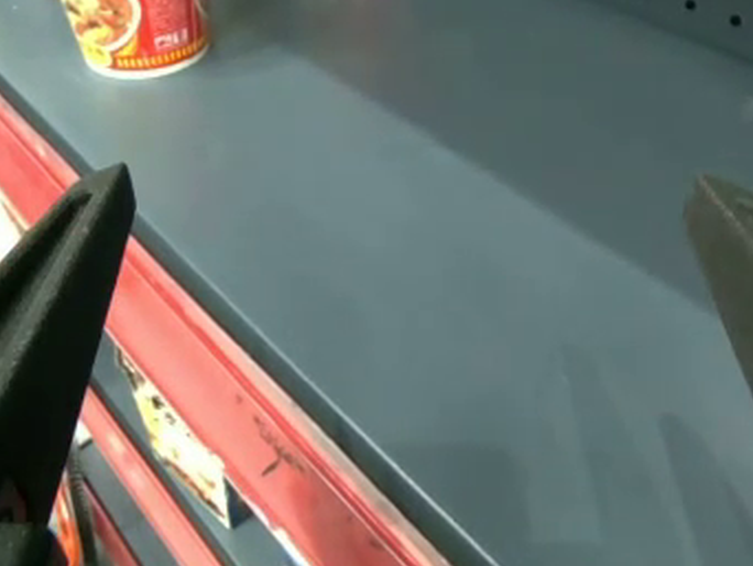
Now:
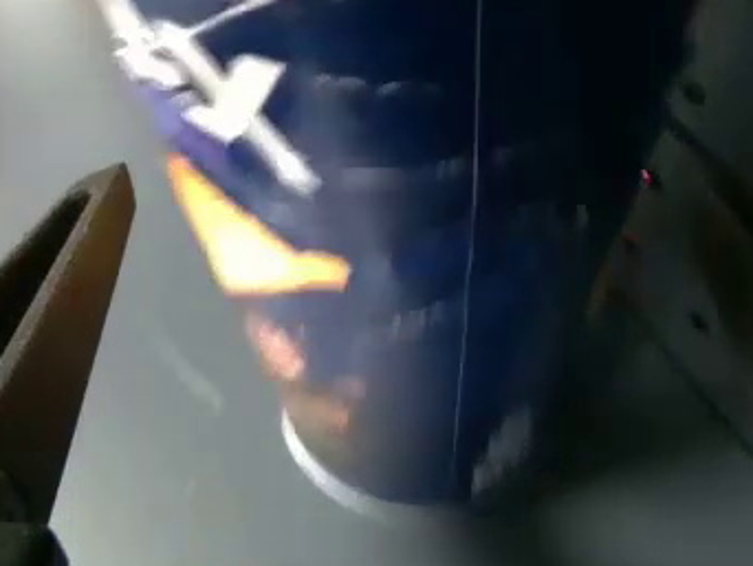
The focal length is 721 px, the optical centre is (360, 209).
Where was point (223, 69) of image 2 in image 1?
out of view
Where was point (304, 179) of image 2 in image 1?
out of view
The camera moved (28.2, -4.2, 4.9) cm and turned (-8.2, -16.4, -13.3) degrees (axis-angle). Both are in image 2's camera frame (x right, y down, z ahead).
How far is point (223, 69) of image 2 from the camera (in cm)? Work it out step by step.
In image 1: out of view, so can't triangulate
Depth by eye ≈ 7.0 cm
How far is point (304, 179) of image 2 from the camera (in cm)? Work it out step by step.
In image 1: out of view, so can't triangulate
Depth by eye ≈ 7.8 cm
